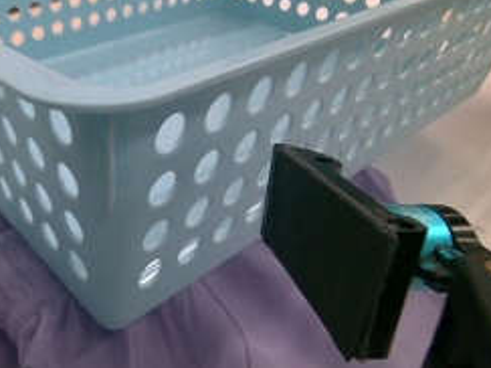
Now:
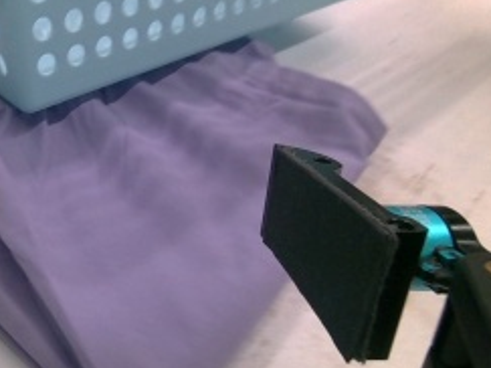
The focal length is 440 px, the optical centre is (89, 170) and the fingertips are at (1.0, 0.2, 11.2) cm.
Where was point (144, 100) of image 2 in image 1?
[242, 266]
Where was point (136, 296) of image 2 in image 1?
out of view
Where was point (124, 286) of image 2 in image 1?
out of view
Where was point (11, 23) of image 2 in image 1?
[113, 235]
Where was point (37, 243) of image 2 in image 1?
out of view
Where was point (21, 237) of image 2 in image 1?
out of view
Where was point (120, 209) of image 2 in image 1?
out of view
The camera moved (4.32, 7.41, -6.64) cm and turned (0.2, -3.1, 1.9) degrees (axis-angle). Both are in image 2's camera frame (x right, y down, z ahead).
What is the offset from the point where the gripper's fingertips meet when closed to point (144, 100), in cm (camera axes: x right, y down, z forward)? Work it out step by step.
Same point in image 1: (242, 266)
Lens distortion: small
Corrected for the turn = (242, 266) rotated by (-0.2, 3.1, -1.9) degrees = (273, 264)
Disparity in y = 264 − 100 = 164 px
Pixels from centre = 264 − 170 = 94 px
Depth = (focal length × move down − pixels from centre × move ahead) ÷ disparity = (440 × 7.41 − 94 × (-6.64)) ÷ 164 = (3260.4 − (-624.16)) ÷ 164 = 3884.56 ÷ 164 = 23.7 cm
Right of the camera = (x − centre x) × depth ÷ focal length = (144 − 89) × 23.7 ÷ 440 = 3.0 cm
Down from the camera = (y − centre y) × depth ÷ focal length = (100 − 170) × 23.7 ÷ 440 = -3.8 cm
From the fingertips = (right, down, depth) − fingertips = (3.0, -3.8, 23.7) − (1.0, 0.2, 11.2) = (2.0, -4.0, 12.5) cm
Between the fingers? no
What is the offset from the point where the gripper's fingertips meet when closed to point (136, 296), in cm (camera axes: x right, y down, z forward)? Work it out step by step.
Same point in image 1: out of view, so can't triangulate
Depth ≈ 15.4 cm
Right of the camera = (x − centre x) × depth ÷ focal length = (136 − 89) × 15.4 ÷ 440 = 1.6 cm
Down from the camera = (y − centre y) × depth ÷ focal length = (296 − 170) × 15.4 ÷ 440 = 4.4 cm
From the fingertips = (right, down, depth) − fingertips = (1.6, 4.4, 15.4) − (1.0, 0.2, 11.2) = (0.6, 4.2, 4.2) cm
Between the fingers? no
